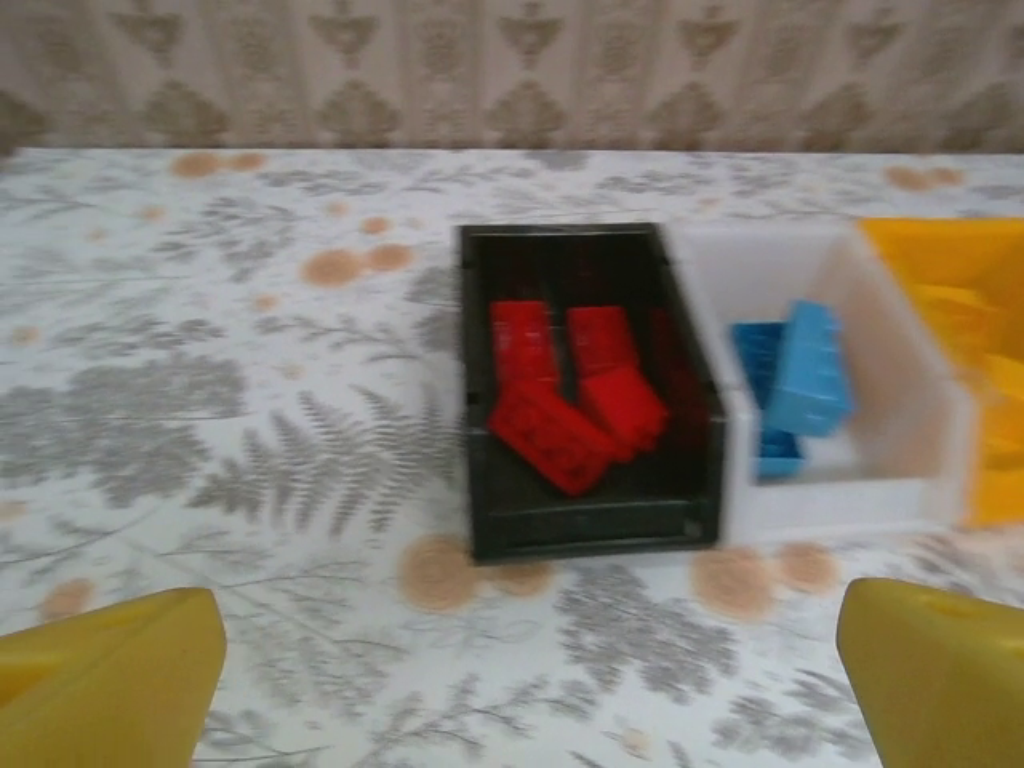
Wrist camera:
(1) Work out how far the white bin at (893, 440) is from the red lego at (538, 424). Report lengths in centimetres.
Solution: About 19.5 cm.
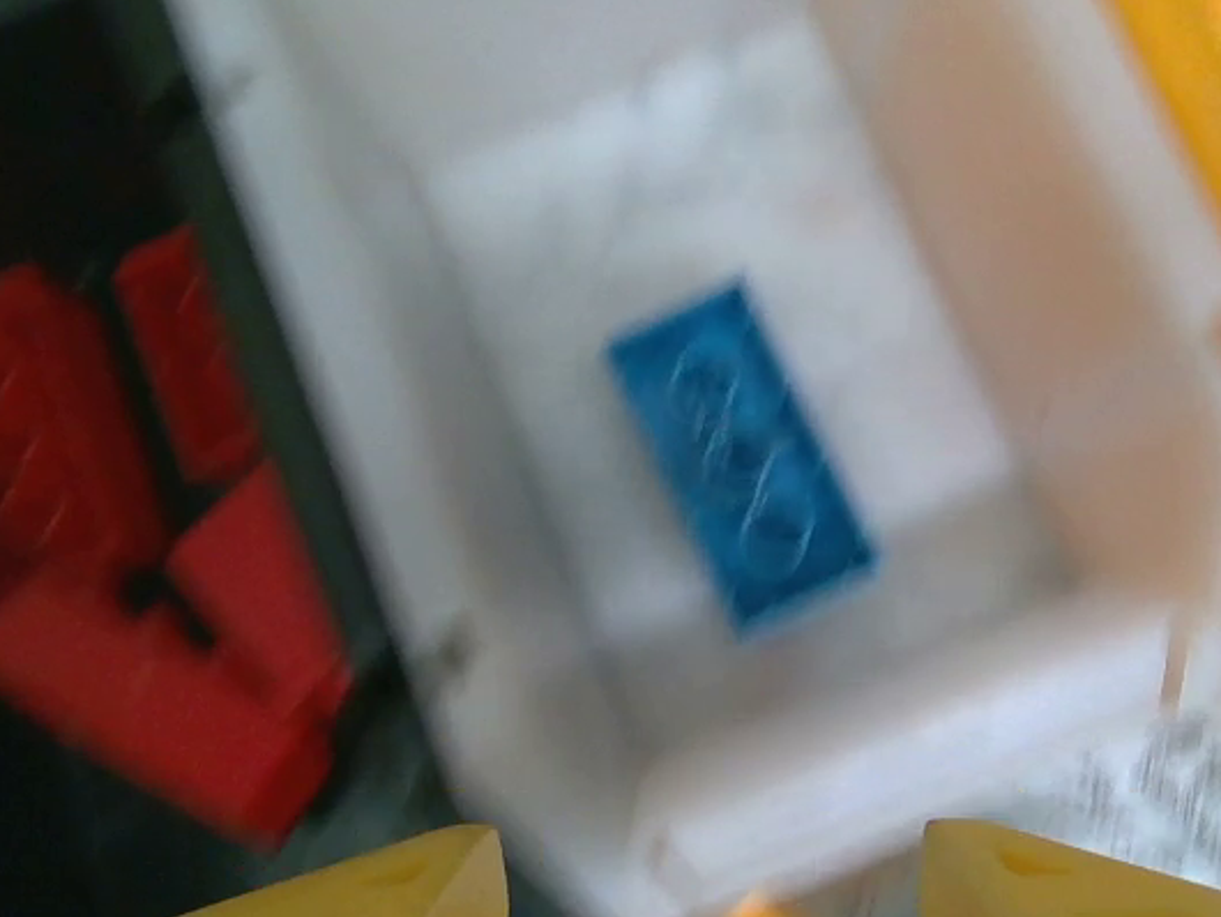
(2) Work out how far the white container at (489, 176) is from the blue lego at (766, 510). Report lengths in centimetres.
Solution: About 10.4 cm.
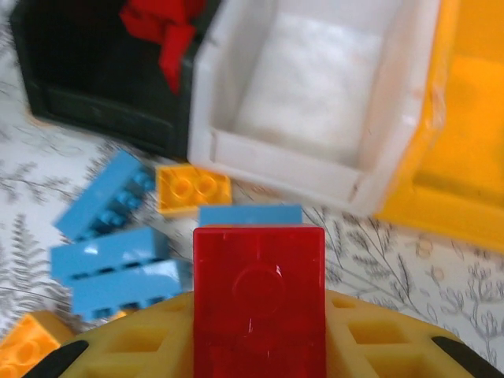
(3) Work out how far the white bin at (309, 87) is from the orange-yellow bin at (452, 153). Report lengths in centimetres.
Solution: About 12.0 cm.
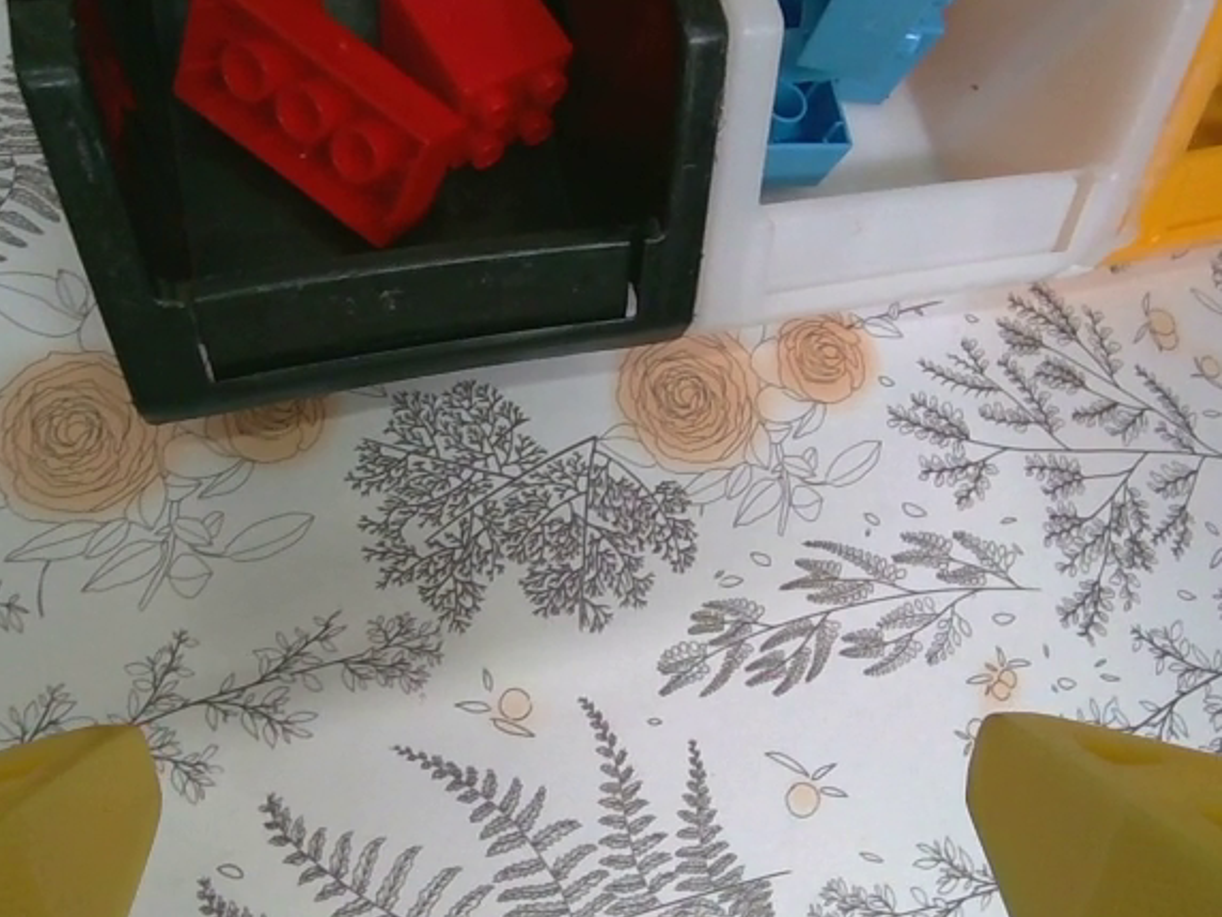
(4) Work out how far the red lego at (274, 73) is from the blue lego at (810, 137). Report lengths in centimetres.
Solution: About 13.8 cm.
